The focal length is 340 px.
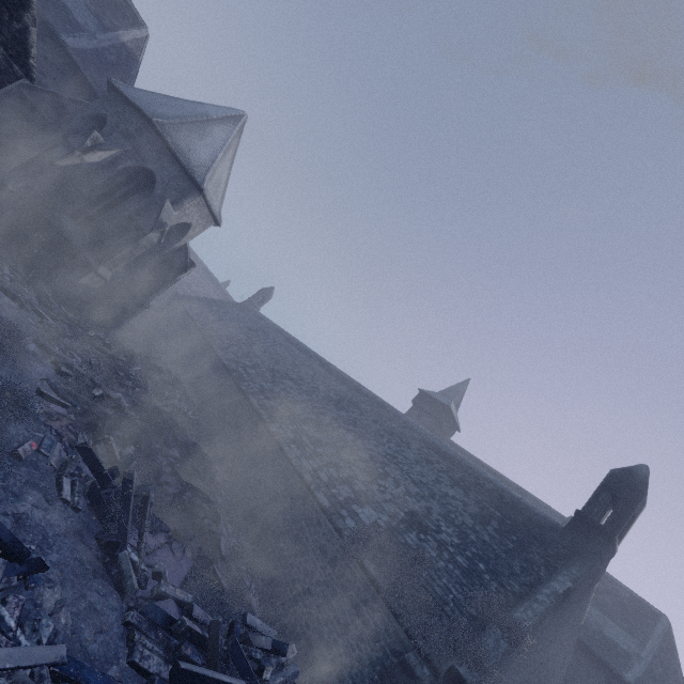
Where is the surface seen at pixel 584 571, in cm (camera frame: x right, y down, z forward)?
(811, 768, 1145)

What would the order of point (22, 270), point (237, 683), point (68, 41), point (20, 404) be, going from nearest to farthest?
1. point (237, 683)
2. point (20, 404)
3. point (22, 270)
4. point (68, 41)

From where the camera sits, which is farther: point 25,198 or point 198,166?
point 198,166

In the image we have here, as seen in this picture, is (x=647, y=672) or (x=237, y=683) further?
(x=647, y=672)

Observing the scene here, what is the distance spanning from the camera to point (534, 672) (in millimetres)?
11820

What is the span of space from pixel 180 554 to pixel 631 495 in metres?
15.6

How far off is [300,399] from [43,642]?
16.1 meters

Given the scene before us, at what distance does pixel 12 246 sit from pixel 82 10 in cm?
1169

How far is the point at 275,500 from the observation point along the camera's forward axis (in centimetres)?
1330

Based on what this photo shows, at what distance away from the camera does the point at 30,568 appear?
4.79m

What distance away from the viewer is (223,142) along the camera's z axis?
1612 centimetres

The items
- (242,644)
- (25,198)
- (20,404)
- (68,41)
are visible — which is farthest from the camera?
(68,41)

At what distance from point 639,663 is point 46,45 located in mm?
38634

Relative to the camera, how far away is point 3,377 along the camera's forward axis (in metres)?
7.69

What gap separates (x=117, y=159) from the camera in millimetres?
13047

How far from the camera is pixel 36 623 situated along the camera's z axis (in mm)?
4328

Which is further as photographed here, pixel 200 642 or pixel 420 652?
pixel 420 652

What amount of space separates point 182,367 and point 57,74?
17.8 m

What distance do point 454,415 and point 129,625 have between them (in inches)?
1280

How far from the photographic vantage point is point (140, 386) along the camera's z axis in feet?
46.0

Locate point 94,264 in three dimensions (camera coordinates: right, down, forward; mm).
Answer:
(-9410, -2947, 13008)

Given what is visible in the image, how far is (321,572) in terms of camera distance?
1055 centimetres

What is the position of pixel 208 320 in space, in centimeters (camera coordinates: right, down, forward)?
(-1320, -217, 3394)
